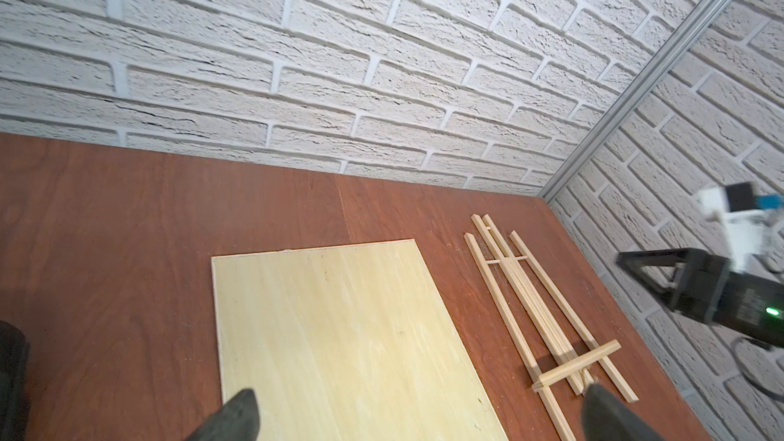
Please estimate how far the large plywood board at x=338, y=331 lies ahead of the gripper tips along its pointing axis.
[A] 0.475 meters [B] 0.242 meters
B
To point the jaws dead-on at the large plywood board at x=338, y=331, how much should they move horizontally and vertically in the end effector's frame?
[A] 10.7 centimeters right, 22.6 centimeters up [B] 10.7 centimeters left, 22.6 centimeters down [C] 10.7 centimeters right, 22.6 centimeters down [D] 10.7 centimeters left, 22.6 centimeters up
B
